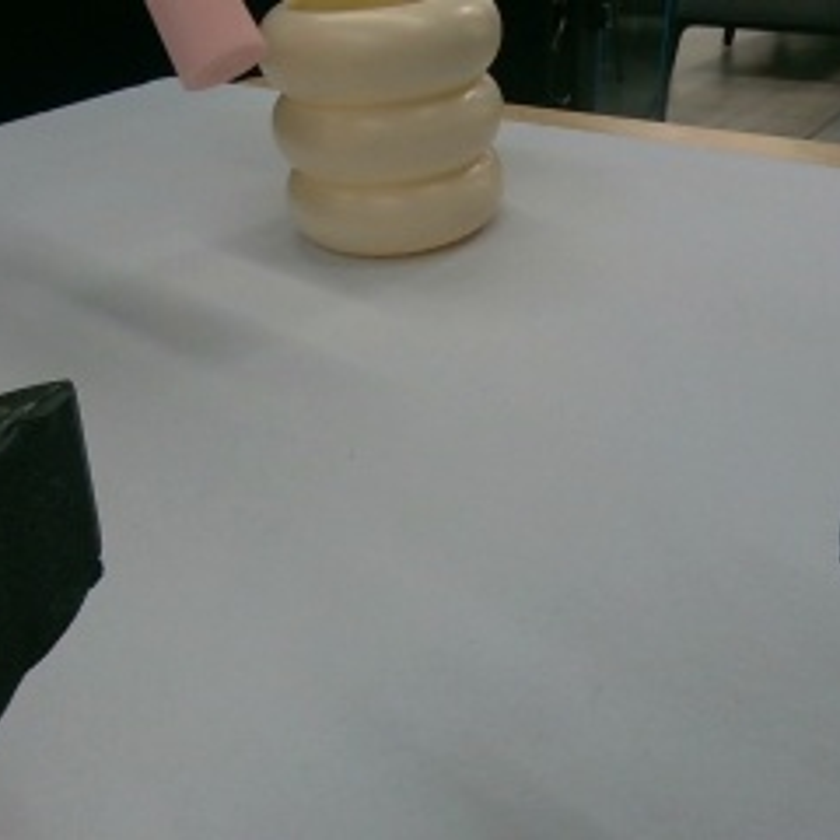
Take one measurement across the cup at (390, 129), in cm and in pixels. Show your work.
Real span ~ 9.6 cm
Endpoints: (274, 129), (498, 129)
Span in the image = 498 - 274 = 224 px
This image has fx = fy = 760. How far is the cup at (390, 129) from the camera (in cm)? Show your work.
Depth = focal length * real span / span in the image = 760 * 9.6 / 224 = 32.6 cm
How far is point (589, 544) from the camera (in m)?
0.191
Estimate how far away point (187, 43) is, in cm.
24.7
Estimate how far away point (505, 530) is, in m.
0.197
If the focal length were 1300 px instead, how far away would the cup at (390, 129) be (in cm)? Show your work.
Depth = focal length * real span / span in the image = 1300 * 9.6 / 224 = 55.7 cm
